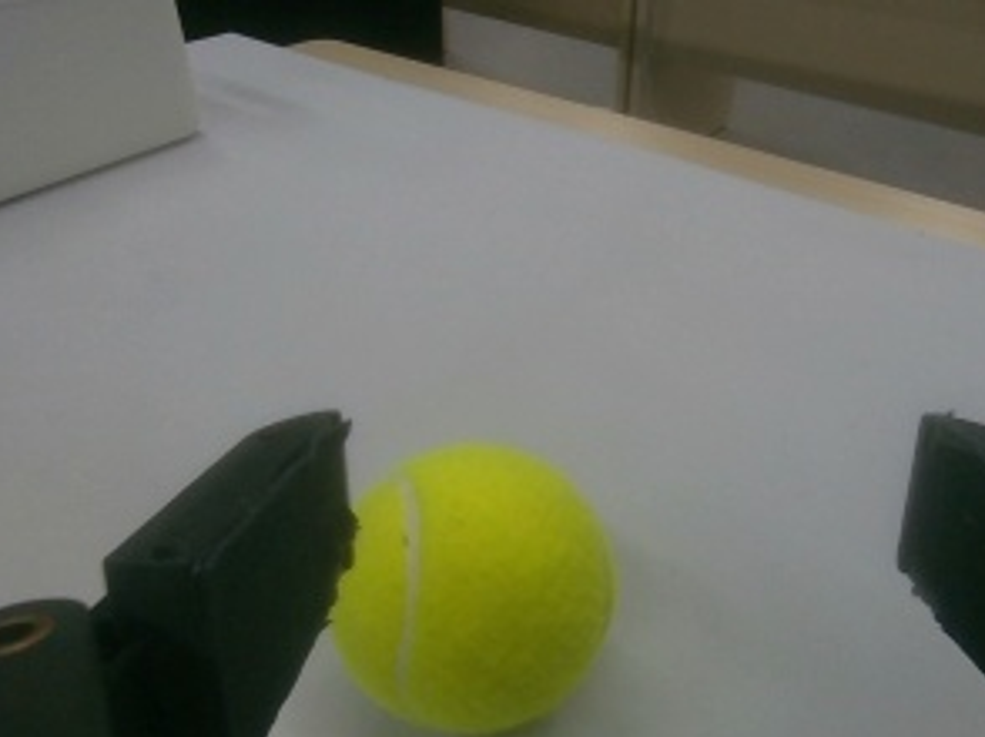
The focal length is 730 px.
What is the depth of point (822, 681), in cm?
19.9
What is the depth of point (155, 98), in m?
0.43
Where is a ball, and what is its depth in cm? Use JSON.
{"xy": [474, 587], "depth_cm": 15.0}
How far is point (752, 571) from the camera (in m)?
0.23
